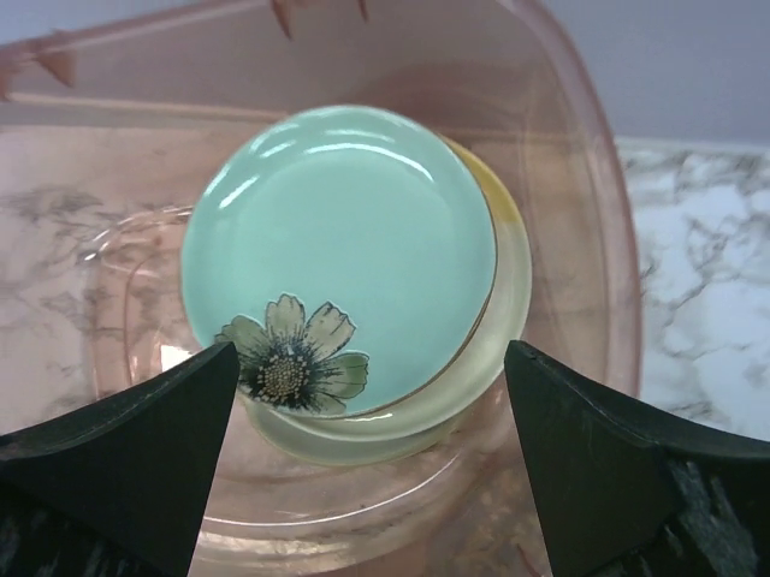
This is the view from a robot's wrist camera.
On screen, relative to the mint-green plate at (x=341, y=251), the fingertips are lower.
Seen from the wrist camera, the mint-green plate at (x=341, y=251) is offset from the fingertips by 23 millimetres to the left.
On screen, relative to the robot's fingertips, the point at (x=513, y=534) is lower.
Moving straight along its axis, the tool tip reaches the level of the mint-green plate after 131 millimetres.
